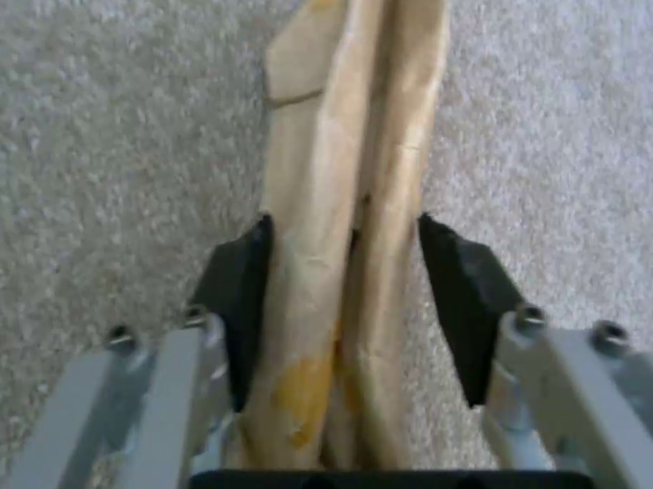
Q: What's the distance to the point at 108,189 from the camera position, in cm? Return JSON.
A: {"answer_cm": 10.7}
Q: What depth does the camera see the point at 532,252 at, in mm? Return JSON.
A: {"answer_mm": 196}
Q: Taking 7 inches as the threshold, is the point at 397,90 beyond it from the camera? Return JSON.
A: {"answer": false}
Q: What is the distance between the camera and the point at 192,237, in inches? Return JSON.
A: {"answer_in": 4.6}
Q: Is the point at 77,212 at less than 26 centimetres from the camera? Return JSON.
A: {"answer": true}
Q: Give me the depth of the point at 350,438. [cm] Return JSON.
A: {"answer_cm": 11.3}
